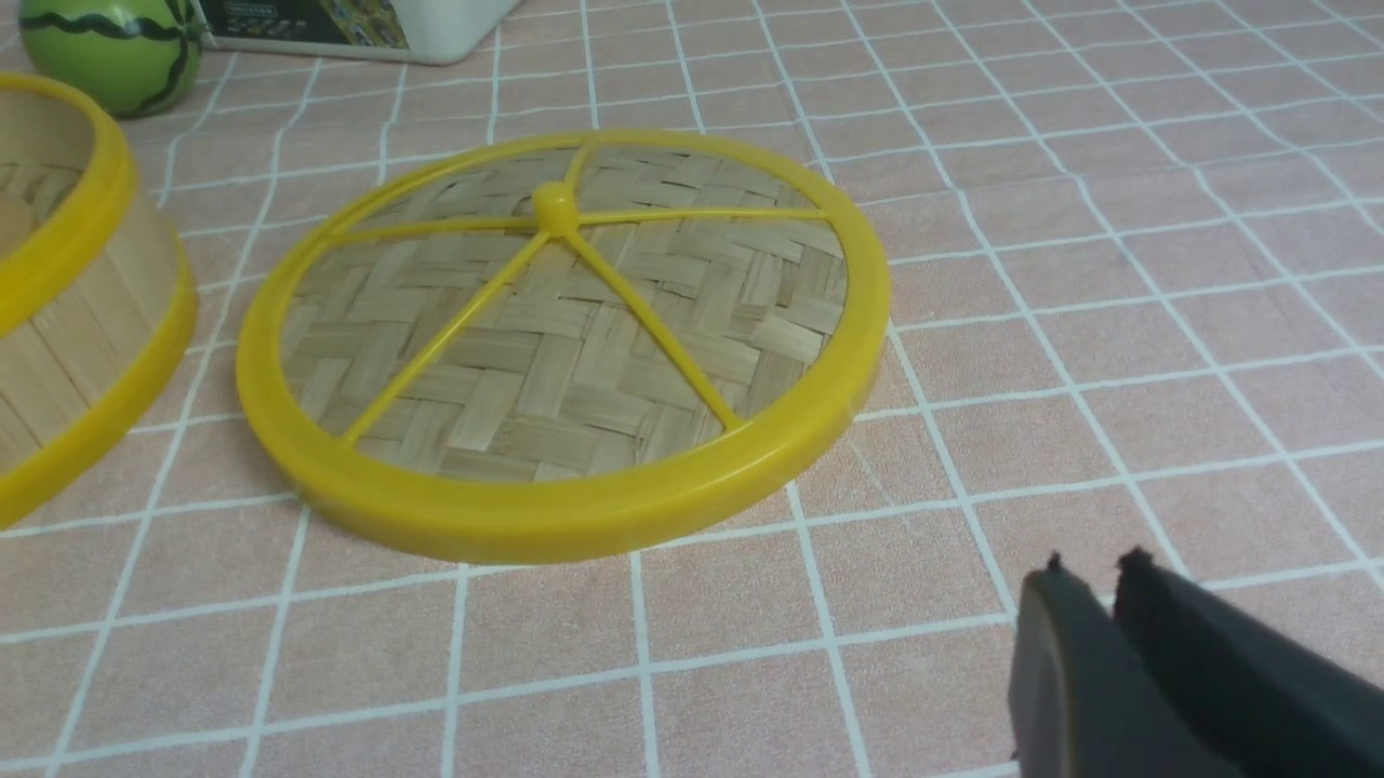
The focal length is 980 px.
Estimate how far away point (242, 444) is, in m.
0.332
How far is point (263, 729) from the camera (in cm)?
25.4
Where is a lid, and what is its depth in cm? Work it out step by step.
Pixel: (562, 335)
Opposite edges: (243, 410), (889, 285)
Size in pixels = √((889 − 243)² + (410 − 285)²) = 658 px
Physical size ≈ 21.3 cm
Depth = focal length × physical size / size in pixels = 980 × 21.3 / 658 = 31.7 cm
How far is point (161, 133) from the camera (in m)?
0.505
